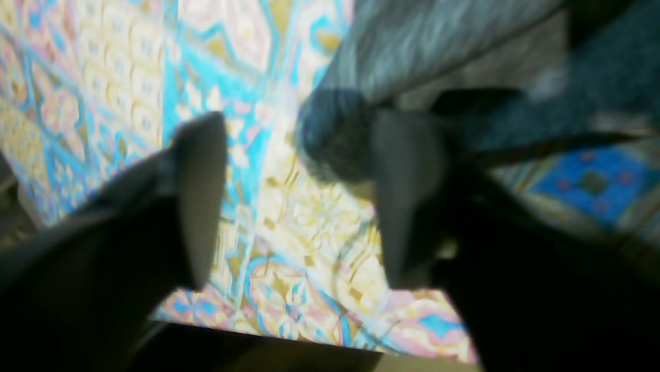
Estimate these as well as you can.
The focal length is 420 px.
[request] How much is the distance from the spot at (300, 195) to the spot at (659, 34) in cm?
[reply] Roughly 16.3 cm.
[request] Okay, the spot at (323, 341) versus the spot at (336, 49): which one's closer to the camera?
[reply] The spot at (336, 49).
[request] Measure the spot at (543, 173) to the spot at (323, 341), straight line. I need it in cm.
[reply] Roughly 18.2 cm.
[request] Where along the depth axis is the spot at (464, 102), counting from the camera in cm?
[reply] Roughly 14.3 cm.
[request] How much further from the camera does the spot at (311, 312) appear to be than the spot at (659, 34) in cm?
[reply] Roughly 14.9 cm.
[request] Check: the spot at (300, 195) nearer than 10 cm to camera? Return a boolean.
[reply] False
